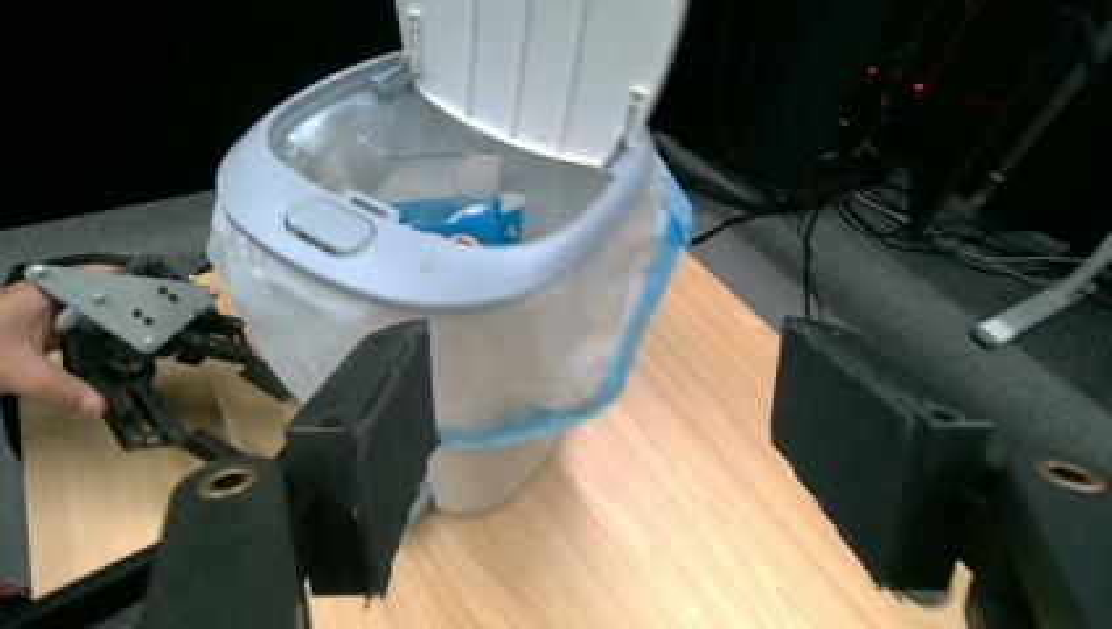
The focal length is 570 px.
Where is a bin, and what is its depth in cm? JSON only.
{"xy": [434, 263], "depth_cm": 22.9}
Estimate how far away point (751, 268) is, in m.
1.618
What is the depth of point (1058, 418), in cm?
136.9
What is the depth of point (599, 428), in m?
0.470
